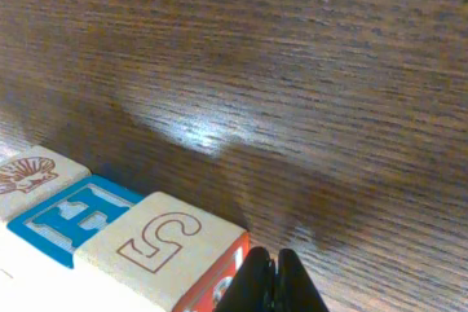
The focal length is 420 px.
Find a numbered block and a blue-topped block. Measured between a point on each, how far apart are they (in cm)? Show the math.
Numbered block: at (158, 264), depth ~ 9.6 cm
Blue-topped block: at (62, 220), depth ~ 11.5 cm
Difference in the image plane ~ 3.2 cm
Depth difference = 11.5 - 9.6 = 1.9 cm
Total distance = sqrt(difference in the image plane**2 + depth difference**2) = sqrt(3.2**2 + 1.9**2) = 3.7 cm
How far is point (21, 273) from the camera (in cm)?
11.5
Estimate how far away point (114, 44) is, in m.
0.11
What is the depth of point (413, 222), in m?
0.08
